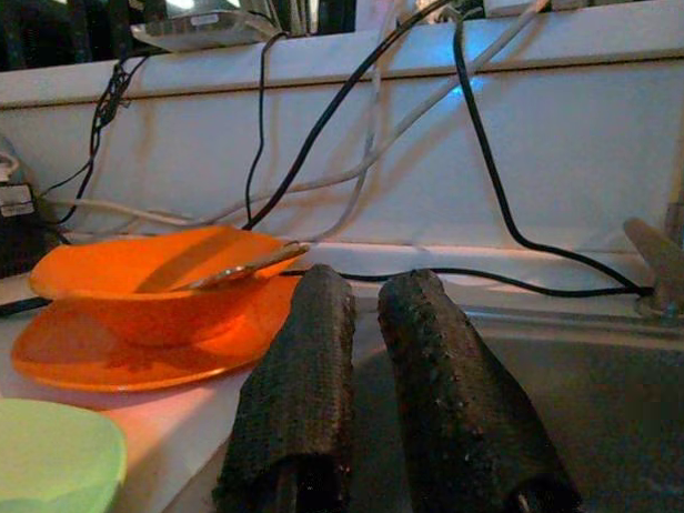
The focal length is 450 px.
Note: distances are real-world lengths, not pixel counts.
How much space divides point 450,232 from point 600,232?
0.127 meters

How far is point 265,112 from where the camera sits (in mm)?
437

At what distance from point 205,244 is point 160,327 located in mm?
132

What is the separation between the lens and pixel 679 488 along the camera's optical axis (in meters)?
0.326

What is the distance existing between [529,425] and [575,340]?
30.8 centimetres

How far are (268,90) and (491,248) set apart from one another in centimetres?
26.4

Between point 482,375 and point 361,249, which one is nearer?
point 482,375

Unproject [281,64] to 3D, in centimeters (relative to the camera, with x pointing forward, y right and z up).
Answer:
(42.0, -5.7, 18.3)

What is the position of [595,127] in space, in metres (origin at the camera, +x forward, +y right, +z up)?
(0.360, 0.208, 0.106)

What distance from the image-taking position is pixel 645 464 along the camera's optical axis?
1.079 feet

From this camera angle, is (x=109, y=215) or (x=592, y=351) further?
(x=109, y=215)

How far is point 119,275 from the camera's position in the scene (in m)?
0.367

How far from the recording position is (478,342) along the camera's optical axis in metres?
0.074

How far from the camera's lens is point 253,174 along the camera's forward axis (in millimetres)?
455

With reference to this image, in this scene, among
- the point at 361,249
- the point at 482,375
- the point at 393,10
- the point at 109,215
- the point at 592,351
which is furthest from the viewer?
the point at 109,215

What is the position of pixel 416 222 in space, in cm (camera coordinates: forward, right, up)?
(42.9, 7.3, 3.3)

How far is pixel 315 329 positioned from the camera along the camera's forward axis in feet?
0.243

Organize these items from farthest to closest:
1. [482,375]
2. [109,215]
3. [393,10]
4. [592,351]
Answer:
[109,215]
[393,10]
[592,351]
[482,375]

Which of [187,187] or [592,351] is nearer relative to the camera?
[592,351]

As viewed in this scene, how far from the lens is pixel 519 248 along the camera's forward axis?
0.404 meters

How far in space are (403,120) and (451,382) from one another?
13.00 inches

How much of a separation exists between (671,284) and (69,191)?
62.7 centimetres

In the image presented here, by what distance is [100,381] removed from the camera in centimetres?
26.6
